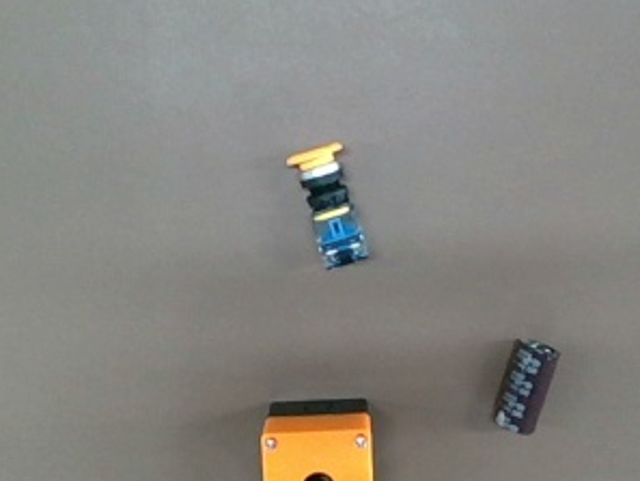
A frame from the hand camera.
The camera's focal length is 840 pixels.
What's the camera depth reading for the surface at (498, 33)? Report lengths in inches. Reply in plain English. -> The camera is 21.9 inches from the surface at (498, 33).
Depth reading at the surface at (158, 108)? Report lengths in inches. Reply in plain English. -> The depth is 22.5 inches.
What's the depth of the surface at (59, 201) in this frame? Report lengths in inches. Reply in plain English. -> 23.0 inches.
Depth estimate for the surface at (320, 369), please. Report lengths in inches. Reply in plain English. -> 23.6 inches from the camera.
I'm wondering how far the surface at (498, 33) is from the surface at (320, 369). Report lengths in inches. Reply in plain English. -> Best guess: 10.4 inches.
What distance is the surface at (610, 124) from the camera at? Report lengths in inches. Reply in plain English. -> Estimated at 22.2 inches.
